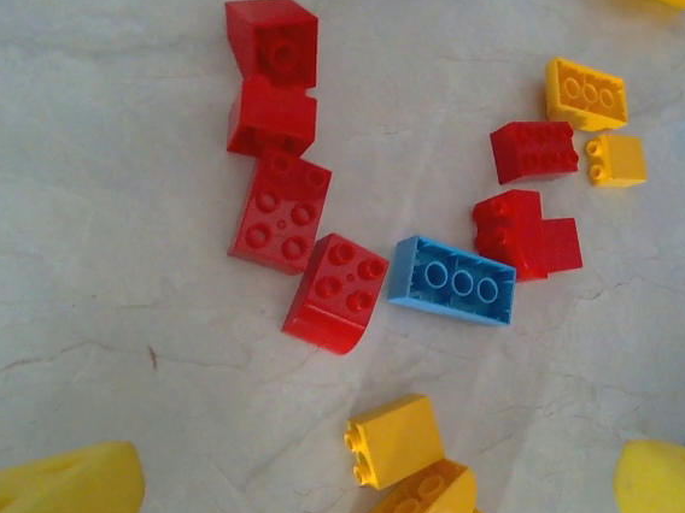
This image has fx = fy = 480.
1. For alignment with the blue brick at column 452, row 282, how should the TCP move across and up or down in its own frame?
The gripper should go 1.5 inches to the right and 1.1 inches down.
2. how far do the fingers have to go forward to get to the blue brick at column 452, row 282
About 5.6 inches along the axis.
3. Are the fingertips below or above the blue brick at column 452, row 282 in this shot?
The fingertips appear below the blue brick at column 452, row 282 in the shot.
